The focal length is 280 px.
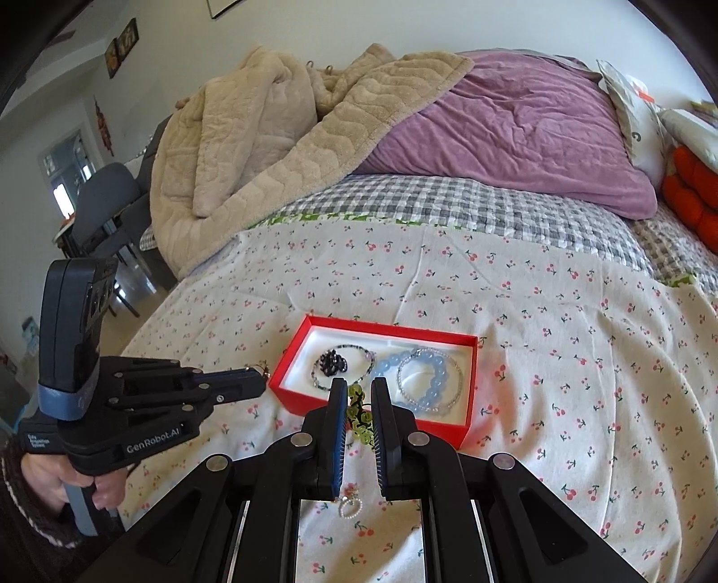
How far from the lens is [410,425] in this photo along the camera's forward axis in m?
0.086

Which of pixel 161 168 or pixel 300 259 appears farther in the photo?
pixel 161 168

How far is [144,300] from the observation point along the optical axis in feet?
6.363

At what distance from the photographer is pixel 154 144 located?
0.671 meters

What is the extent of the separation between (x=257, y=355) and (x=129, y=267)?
272.8 cm

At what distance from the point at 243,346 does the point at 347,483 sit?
0.222 metres

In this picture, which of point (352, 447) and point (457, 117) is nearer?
point (352, 447)

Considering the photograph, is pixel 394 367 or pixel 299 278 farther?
pixel 299 278

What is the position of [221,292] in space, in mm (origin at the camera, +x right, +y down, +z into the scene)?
(-250, -43, 455)

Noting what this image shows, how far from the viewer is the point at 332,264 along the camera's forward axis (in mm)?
431

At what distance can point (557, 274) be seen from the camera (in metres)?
0.314

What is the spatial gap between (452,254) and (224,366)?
35.1 cm

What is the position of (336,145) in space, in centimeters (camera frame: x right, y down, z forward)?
(-5.7, -41.5, 58.0)

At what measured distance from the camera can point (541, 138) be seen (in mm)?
422

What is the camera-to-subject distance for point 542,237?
35.1cm

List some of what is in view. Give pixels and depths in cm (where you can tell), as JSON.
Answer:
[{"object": "bed", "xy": [560, 340], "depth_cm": 25.9}, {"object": "beige quilted blanket", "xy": [251, 148], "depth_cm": 65.7}, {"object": "small pearl ring", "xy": [349, 508]}, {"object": "purple duvet", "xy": [530, 130], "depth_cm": 43.0}]

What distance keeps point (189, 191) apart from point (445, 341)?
2.805 ft

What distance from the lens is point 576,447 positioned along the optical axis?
0.179 meters
